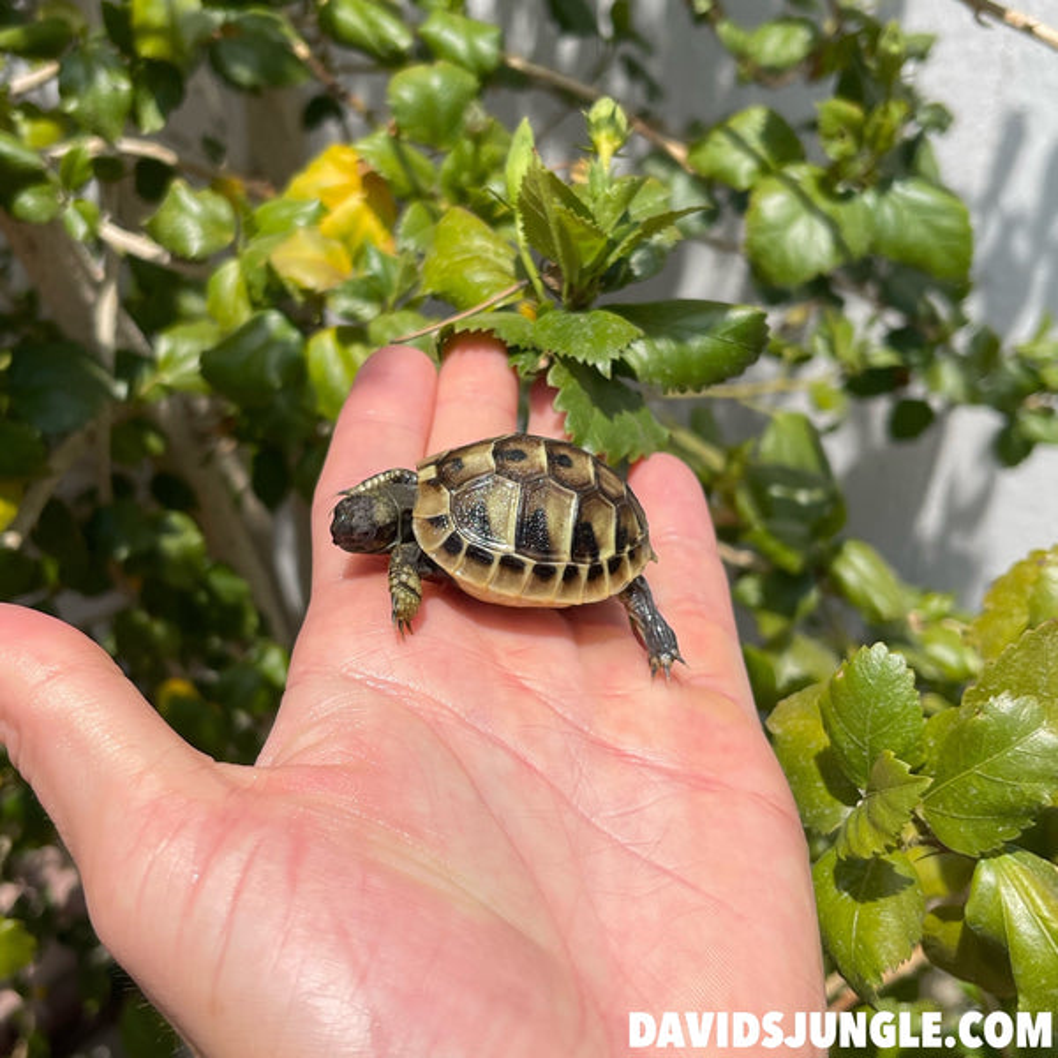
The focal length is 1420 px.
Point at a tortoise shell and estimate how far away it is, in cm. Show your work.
Location: (529, 522)
Endpoints: (417, 496), (653, 551)
Size in pixels = sqrt((653 - 417)^2 + (551 - 496)^2) = 242 px
True size ≈ 3.8 cm
Distance = focal length * true size / size in pixels = 1420 * 3.8 / 242 = 22.3 cm
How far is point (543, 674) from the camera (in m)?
0.210
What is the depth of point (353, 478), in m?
0.231
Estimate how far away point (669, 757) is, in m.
0.203
